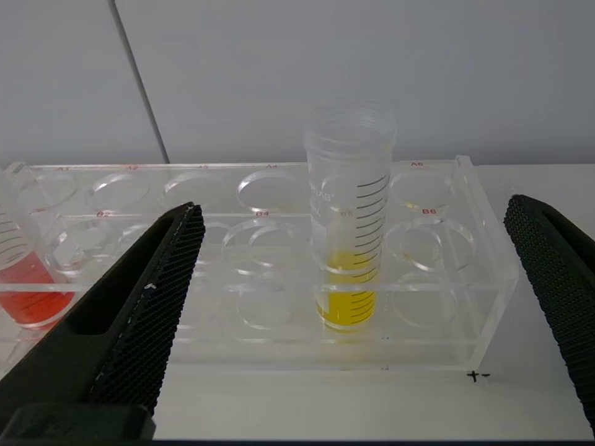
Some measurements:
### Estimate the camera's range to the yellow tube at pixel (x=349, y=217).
0.138 metres.

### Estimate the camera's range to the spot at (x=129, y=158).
0.350 metres.

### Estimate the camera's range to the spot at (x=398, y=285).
0.147 metres.

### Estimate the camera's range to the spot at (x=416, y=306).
0.212 metres.

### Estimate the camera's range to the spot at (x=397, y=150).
0.330 metres.

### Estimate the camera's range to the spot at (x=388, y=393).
0.186 metres.

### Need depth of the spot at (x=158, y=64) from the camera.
0.294 metres.

